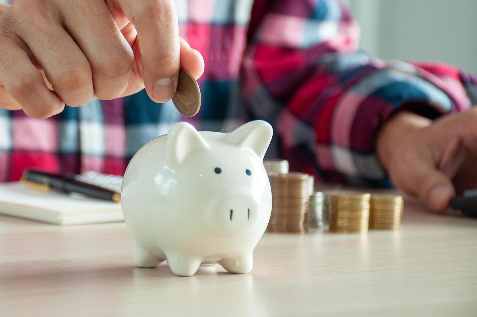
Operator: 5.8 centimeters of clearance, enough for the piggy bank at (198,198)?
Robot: No
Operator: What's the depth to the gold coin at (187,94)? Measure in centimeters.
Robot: ~46.0 centimeters
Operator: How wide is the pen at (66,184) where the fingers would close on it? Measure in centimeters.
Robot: ~1.3 centimeters
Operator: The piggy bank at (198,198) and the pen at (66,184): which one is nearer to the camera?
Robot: The piggy bank
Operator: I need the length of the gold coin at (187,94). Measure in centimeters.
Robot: ~2.7 centimeters
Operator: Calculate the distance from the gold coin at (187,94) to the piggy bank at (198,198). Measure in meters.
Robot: ~0.073 meters
